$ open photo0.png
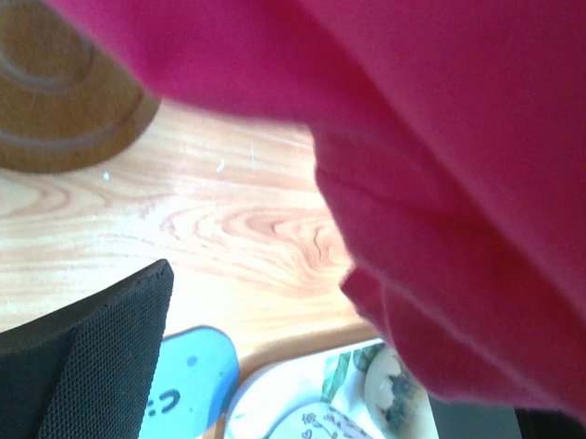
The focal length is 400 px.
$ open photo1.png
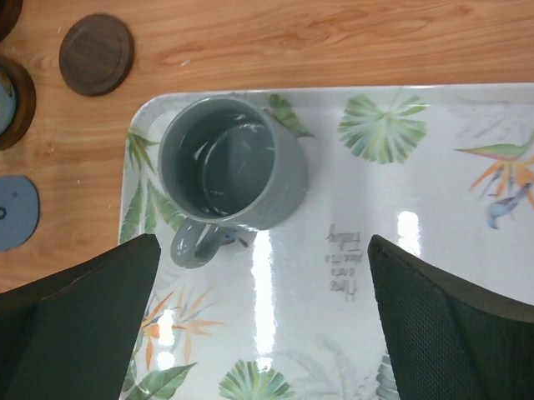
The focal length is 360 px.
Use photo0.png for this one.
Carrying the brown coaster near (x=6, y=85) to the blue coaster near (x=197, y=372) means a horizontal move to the right in the frame.
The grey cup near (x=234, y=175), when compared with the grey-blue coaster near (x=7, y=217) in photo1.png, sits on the right.
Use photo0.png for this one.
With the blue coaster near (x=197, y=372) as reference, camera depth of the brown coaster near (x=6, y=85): closer.
